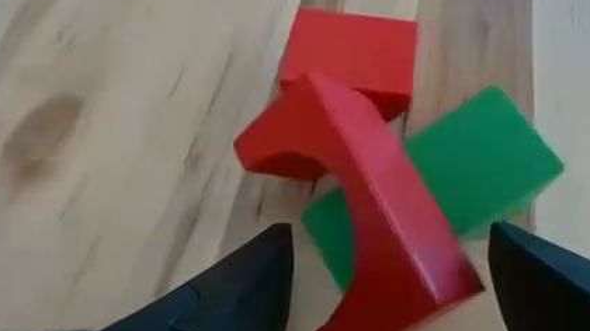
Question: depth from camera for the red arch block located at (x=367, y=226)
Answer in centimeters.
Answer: 9.2 cm

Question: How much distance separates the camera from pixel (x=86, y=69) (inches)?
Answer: 6.5 in

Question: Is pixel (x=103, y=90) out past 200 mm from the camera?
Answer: no

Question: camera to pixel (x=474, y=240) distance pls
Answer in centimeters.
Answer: 12.2 cm

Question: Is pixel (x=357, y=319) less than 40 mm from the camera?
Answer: no

